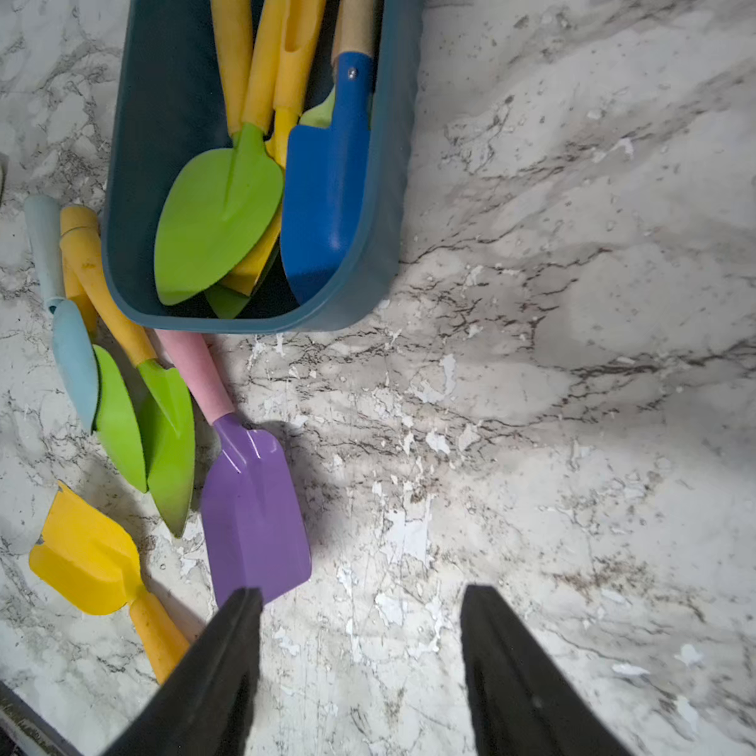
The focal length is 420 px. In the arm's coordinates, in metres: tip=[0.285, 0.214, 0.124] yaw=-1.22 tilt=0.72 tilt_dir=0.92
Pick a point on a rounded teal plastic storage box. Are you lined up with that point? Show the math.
Rounded teal plastic storage box: pixel (169, 98)
Going straight down, the gripper lands at: (459, 520)
Gap right in the image ~ -0.159 m
Gap up in the image ~ 0.224 m
Image right, in the arm's axes = (cos(yaw), sin(yaw)) = (cos(-1.22), sin(-1.22)) = (0.344, -0.939)
Image up, in the arm's axes = (-sin(yaw), cos(yaw)) = (0.939, 0.344)
Move = gap right * image right + gap up * image up = -0.159 * (0.344, -0.939) + 0.224 * (0.939, 0.344) = (0.156, 0.226) m
New position = tip + move = (0.285, 0.214) + (0.156, 0.226) = (0.441, 0.440) m
Distance to move = sqrt(0.156**2 + 0.226**2) = 0.275 m
Lined up (within 0.02 m)? 0.275 >= 0.02, so no
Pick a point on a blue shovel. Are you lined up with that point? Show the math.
Blue shovel: pixel (329, 153)
Going straight down, the gripper lands at: (459, 520)
Gap right in the image ~ -0.051 m
Gap up in the image ~ 0.166 m
Image right, in the arm's axes = (cos(yaw), sin(yaw)) = (cos(-1.22), sin(-1.22)) = (0.344, -0.939)
Image up, in the arm's axes = (-sin(yaw), cos(yaw)) = (0.939, 0.344)
Move = gap right * image right + gap up * image up = -0.051 * (0.344, -0.939) + 0.166 * (0.939, 0.344) = (0.138, 0.105) m
New position = tip + move = (0.285, 0.214) + (0.138, 0.105) = (0.423, 0.319) m
Distance to move = sqrt(0.138**2 + 0.105**2) = 0.173 m
Lined up (within 0.02 m)? 0.173 >= 0.02, so no
